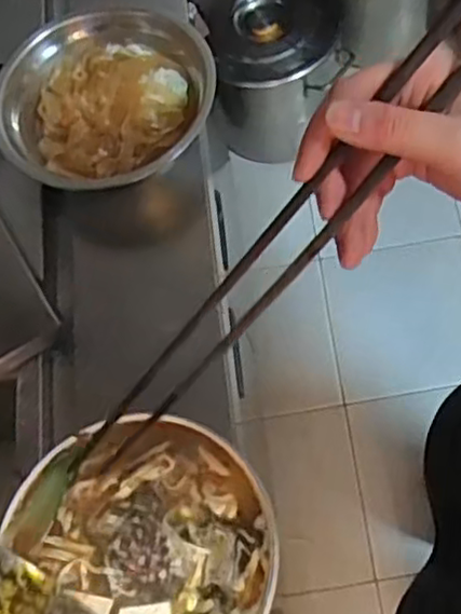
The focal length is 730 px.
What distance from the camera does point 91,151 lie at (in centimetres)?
65.1

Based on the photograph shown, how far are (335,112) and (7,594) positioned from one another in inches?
12.38

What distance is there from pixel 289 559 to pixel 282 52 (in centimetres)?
86.6

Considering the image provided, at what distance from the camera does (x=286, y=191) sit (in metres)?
1.545

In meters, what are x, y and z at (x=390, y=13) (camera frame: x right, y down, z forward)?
(0.333, -0.617, 1.455)

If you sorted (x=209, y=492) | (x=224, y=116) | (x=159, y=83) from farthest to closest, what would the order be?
(x=224, y=116)
(x=159, y=83)
(x=209, y=492)

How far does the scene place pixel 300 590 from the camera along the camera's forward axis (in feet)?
4.070

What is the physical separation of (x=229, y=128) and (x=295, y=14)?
26.6cm

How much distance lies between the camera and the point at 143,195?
2.274ft

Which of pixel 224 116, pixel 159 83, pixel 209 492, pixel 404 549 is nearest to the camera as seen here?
pixel 209 492

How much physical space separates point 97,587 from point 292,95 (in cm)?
111.3

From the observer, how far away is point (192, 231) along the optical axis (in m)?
0.681

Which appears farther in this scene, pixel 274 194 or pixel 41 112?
pixel 274 194

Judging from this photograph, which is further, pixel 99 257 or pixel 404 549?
pixel 404 549

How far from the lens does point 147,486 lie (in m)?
0.499

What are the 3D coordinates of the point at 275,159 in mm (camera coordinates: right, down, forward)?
(97, -318, 1542)

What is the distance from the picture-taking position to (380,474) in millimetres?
1293

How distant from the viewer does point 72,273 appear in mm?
654

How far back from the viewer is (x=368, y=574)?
1.248 m

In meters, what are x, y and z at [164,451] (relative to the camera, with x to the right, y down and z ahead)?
(-0.042, 0.094, 0.504)

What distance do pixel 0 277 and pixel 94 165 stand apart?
14.4cm

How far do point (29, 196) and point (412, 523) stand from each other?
910 millimetres
